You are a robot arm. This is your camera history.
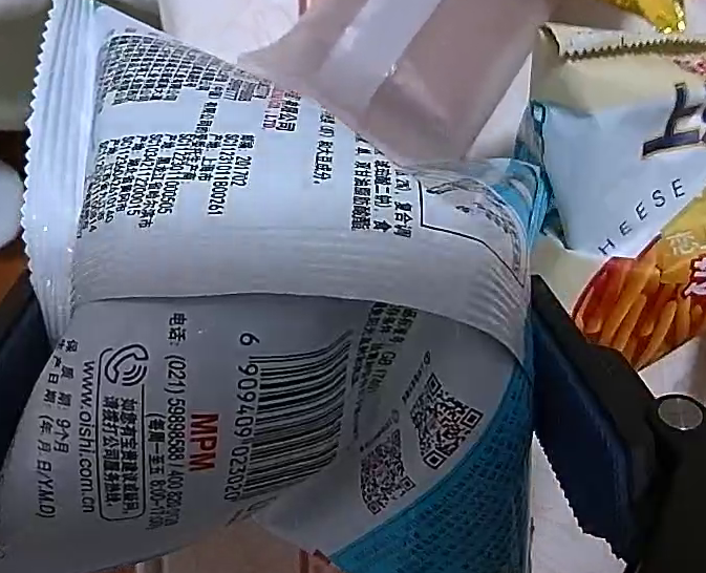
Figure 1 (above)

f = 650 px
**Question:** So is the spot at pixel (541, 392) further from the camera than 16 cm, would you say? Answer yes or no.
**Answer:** no

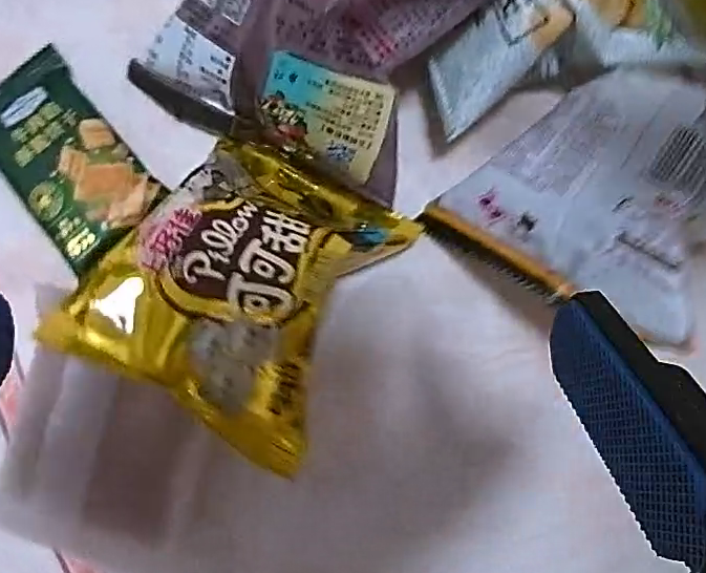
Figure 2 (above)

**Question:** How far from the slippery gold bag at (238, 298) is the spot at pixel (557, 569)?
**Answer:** 18.9 cm

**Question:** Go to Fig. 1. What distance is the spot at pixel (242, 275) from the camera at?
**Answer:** 8.1 cm

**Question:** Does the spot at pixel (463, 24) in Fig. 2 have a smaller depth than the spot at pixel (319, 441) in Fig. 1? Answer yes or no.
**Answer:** no

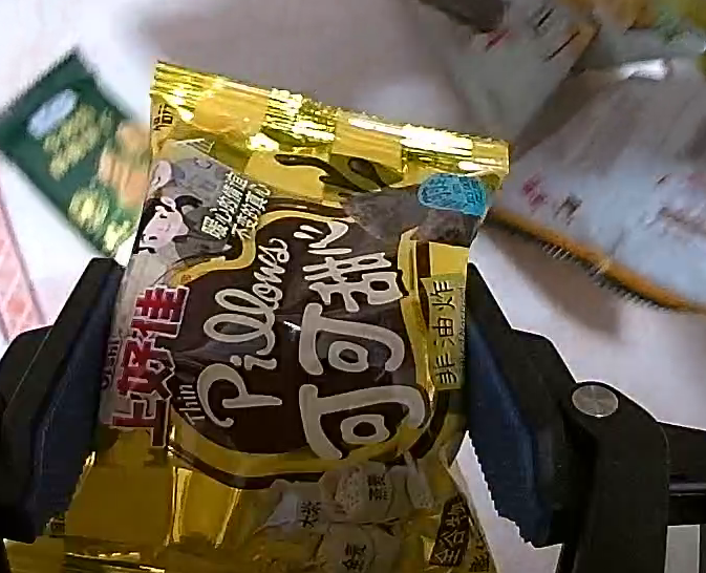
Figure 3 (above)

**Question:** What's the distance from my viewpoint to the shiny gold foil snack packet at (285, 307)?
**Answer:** 10.4 cm

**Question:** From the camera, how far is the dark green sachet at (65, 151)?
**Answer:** 22.0 cm

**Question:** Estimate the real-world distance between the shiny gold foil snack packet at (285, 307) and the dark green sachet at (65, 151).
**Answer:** 15.9 cm

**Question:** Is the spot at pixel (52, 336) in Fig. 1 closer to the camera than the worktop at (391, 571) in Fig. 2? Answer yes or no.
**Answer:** yes

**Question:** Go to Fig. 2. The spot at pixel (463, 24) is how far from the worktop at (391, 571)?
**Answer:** 21.9 cm

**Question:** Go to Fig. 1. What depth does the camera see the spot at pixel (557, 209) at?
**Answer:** 15.3 cm

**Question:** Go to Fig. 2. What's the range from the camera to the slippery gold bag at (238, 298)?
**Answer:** 18.7 cm

